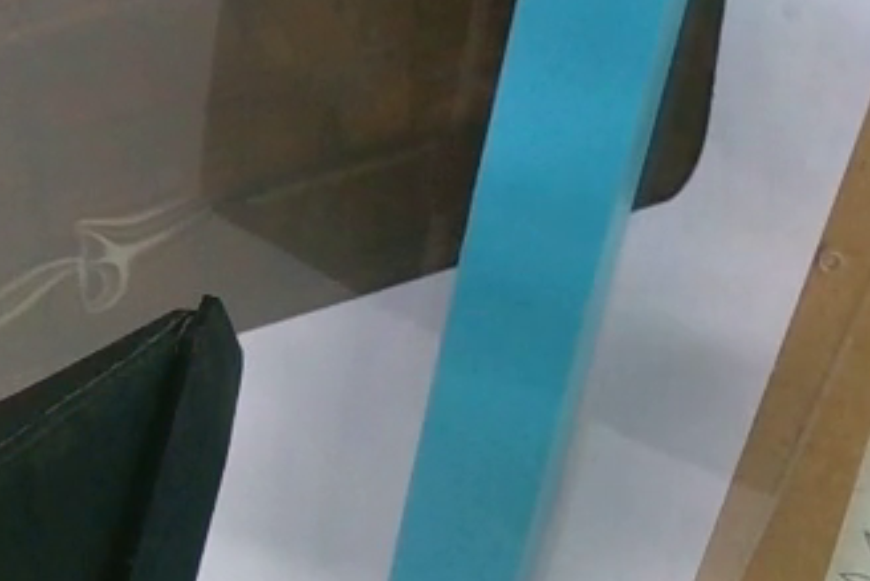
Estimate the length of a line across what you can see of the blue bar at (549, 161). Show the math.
Actual size ~ 2.1 cm
Edge pixels: (487, 147), (635, 180)
Apparent size = sqrt((635 - 487)**2 + (180 - 147)**2) = 152 px
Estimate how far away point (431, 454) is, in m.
0.171
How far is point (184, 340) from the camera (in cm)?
13.0
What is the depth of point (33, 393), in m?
0.109
